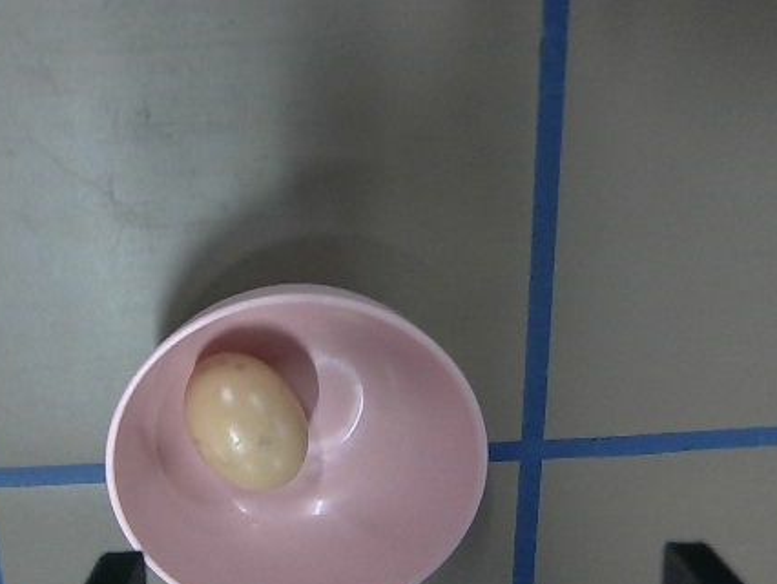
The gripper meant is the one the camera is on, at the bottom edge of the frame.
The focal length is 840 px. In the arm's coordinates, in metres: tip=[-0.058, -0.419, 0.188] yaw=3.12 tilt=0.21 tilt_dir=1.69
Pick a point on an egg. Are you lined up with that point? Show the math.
Egg: pixel (245, 418)
Where the gripper would land: (354, 307)
Offset right in the image: about -0.041 m
Offset up in the image: about -0.050 m
Image right, in the arm's axes = (cos(yaw), sin(yaw)) = (cos(3.12), sin(3.12)) = (-1.000, 0.022)
Image up, in the arm's axes = (-sin(yaw), cos(yaw)) = (-0.022, -1.000)
Move = offset right * image right + offset up * image up = -0.041 * (-1.000, 0.022) + (-0.050) * (-0.022, -1.000) = (0.042, 0.049) m
New position = tip + move = (-0.058, -0.419) + (0.042, 0.049) = (-0.016, -0.370) m
Distance to move = sqrt(0.042^2 + 0.049^2) = 0.065 m
Lined up (within 0.02 m)? 0.065 >= 0.02, so no
